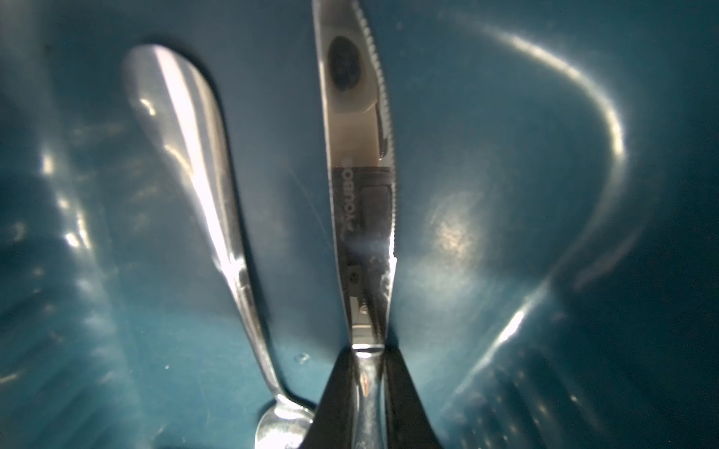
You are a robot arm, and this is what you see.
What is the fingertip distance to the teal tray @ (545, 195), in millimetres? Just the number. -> 79
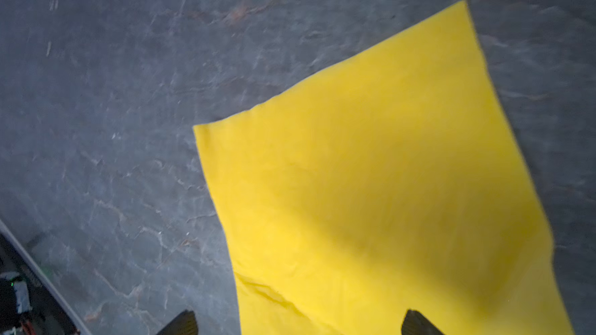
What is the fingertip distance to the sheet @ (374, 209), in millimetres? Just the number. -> 85
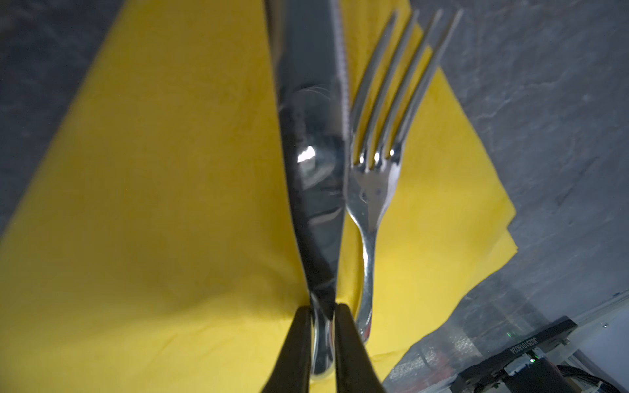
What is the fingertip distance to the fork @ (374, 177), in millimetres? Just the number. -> 63
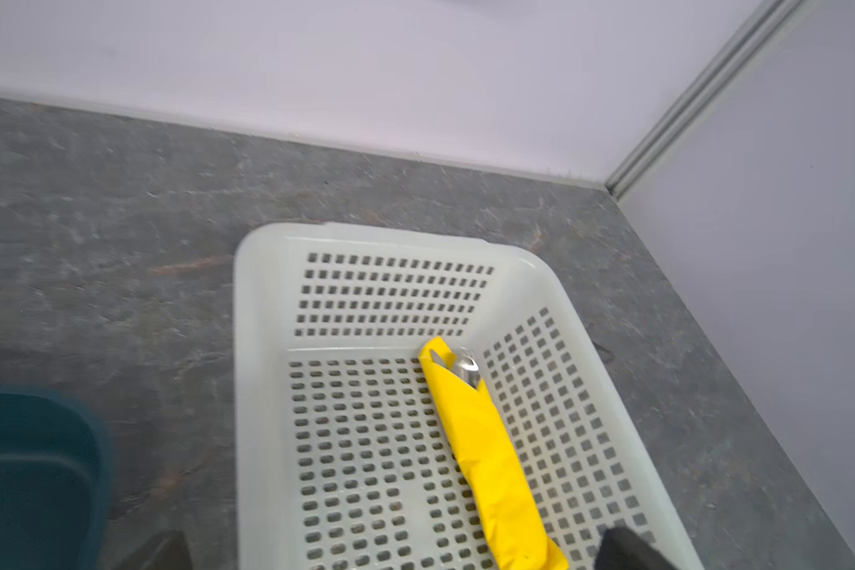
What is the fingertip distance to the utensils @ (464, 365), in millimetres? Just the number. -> 309
